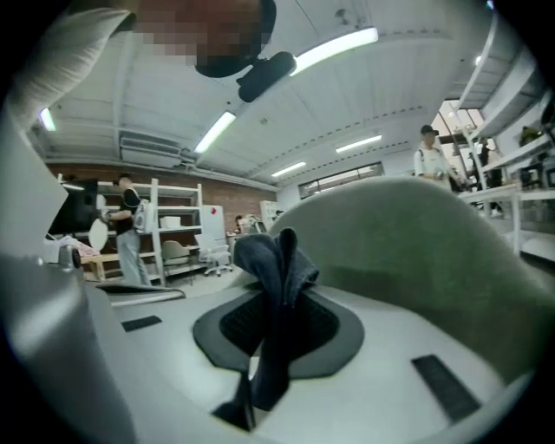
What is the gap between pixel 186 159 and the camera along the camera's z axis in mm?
2715

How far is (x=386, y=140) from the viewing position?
311.2 cm

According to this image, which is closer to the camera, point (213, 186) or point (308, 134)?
point (308, 134)

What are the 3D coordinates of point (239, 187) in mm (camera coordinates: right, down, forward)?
(-1504, -1105, 4607)

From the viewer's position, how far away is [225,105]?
1753mm

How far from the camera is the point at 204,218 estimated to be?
2806mm

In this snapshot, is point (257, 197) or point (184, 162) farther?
point (257, 197)

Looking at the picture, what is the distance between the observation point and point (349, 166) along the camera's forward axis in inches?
168.03

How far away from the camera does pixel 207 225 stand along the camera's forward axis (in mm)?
2843

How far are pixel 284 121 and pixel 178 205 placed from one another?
10.579 ft

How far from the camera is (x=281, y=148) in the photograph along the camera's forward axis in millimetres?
3468

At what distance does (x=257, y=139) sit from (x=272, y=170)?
181.8cm

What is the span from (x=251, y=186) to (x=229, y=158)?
1705 millimetres

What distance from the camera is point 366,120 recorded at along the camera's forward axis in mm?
2364

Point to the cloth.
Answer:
[275,261]

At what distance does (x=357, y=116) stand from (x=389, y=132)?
1.401m

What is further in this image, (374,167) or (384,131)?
(374,167)

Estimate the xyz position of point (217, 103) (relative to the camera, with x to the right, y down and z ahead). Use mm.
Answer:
(-1079, -1940, 1667)
